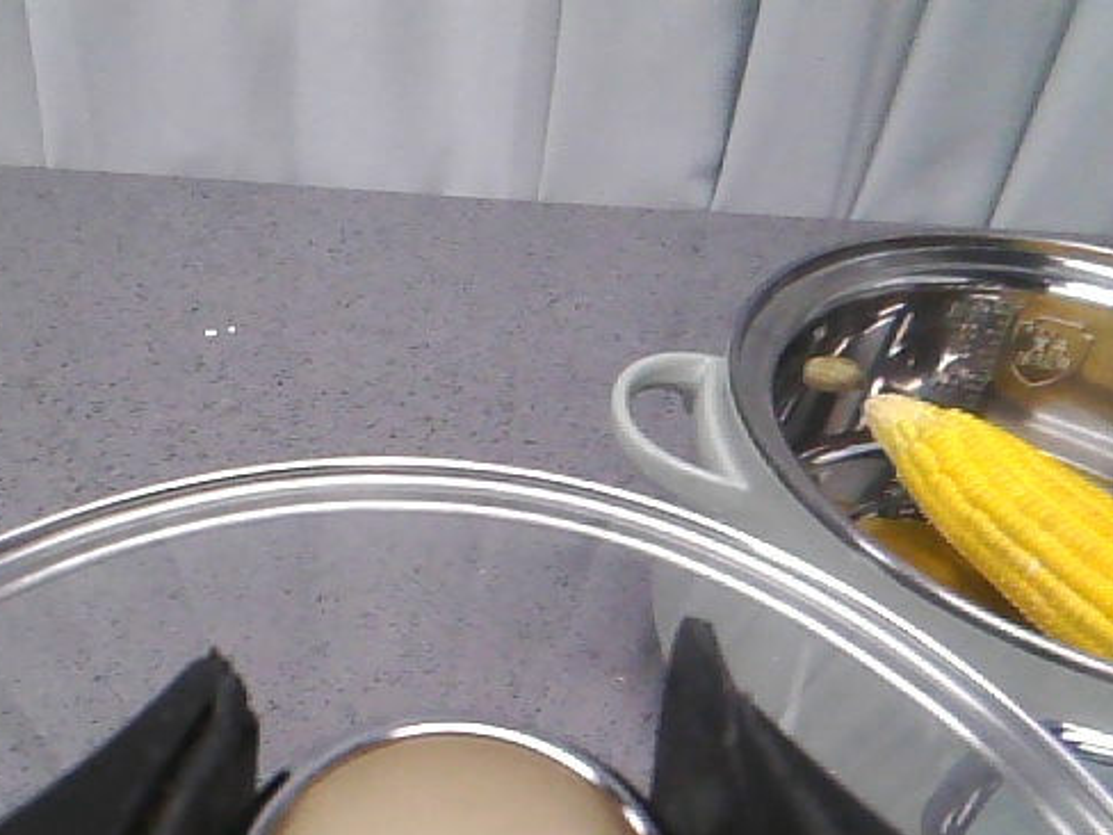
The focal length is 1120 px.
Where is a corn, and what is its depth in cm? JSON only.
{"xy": [1093, 576], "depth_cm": 36.2}
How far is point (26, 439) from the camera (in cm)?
51.9
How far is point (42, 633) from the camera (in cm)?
42.2
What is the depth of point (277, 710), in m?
0.41
